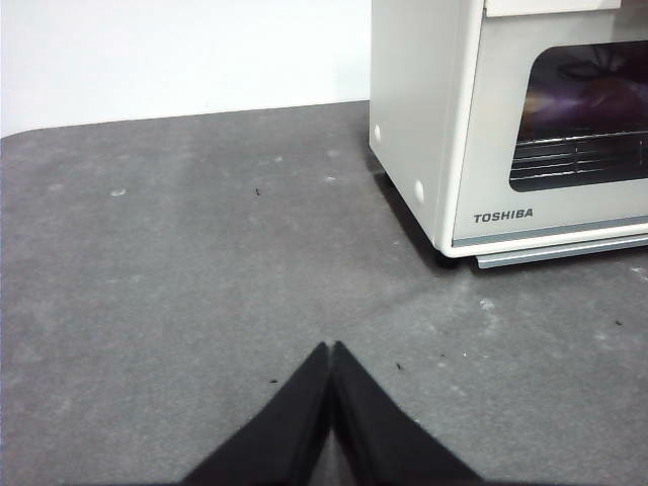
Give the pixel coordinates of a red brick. I don't see a red brick.
